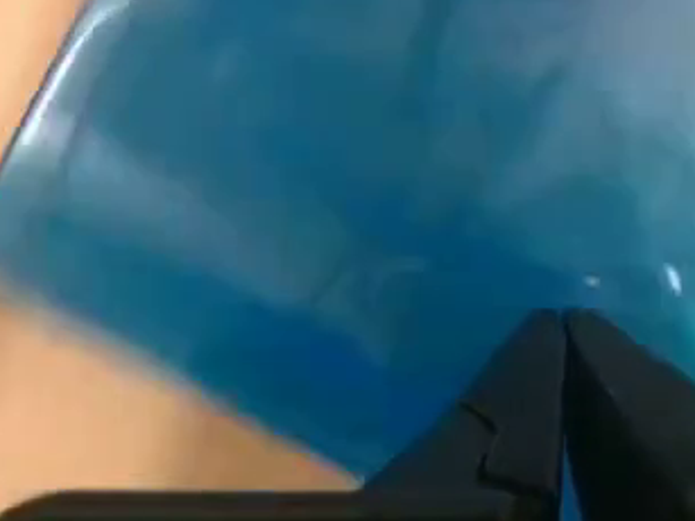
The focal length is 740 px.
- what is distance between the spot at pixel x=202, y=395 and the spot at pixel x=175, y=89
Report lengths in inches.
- I'd say 2 inches.
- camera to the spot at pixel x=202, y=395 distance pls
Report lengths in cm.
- Maybe 13 centimetres.
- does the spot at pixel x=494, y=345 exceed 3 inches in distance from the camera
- yes
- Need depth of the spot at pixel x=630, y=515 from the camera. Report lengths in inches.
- 3 inches, roughly.
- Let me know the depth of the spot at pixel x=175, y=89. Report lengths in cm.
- Close to 12 centimetres.
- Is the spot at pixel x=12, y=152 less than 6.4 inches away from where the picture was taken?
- yes
